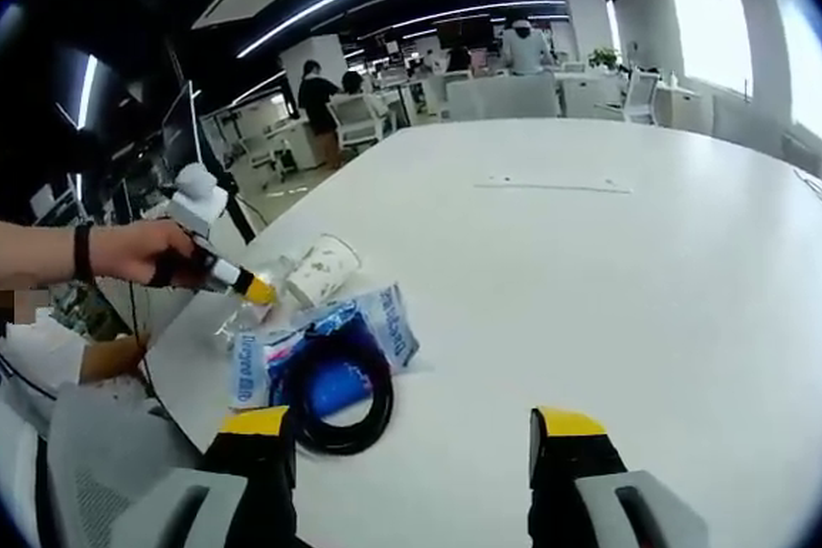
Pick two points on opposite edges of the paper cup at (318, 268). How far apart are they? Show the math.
Real size ≈ 5.8 cm
Edges: (305, 255), (338, 288)
Apparent size = √((338 − 305)² + (288 − 255)²) = 47 px
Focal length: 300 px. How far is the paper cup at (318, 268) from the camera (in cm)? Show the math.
Depth = focal length × real size / apparent size = 300 × 5.8 / 47 = 37.0 cm
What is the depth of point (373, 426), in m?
0.218
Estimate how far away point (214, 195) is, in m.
0.296
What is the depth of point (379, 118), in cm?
261.3
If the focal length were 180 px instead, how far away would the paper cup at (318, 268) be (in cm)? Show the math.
Depth = focal length × real size / apparent size = 180 × 5.8 / 47 = 22.2 cm
